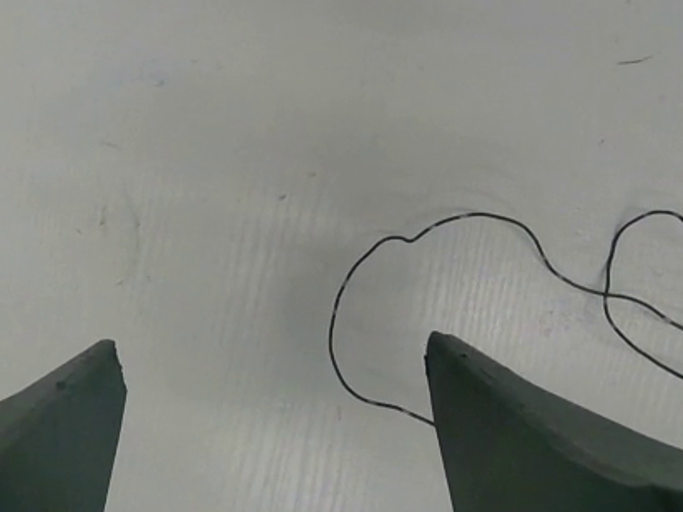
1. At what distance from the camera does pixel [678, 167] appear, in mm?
Around 289 millimetres.
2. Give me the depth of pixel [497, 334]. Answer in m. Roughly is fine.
Around 0.29 metres.
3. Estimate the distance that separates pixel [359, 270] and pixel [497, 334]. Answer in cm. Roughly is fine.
Around 7 centimetres.
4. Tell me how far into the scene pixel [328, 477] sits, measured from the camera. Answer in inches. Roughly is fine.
Around 12 inches.
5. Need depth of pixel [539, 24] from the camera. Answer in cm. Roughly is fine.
Around 29 centimetres.
